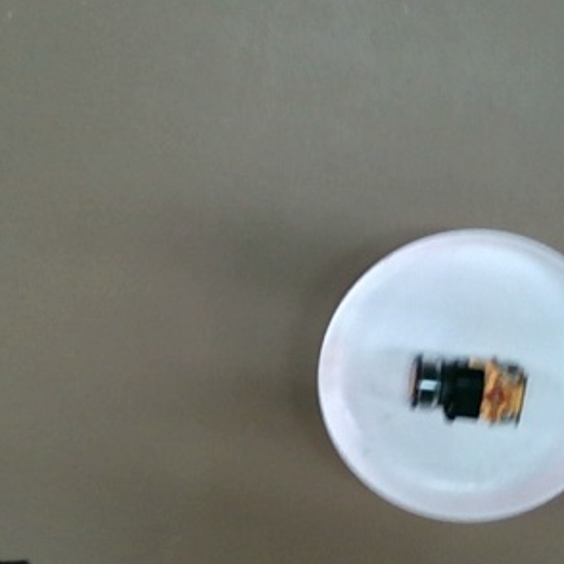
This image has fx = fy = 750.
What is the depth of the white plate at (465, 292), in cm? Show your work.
Real size: about 18.5 cm
Edge pixels: (471, 231), (471, 520)
Size in the image = 520 - 231 = 289 px
Depth = focal length * real size / size in the image = 750 * 18.5 / 289 = 48.0 cm
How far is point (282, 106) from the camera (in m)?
0.446
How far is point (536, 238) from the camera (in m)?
0.448
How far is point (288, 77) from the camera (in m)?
0.442
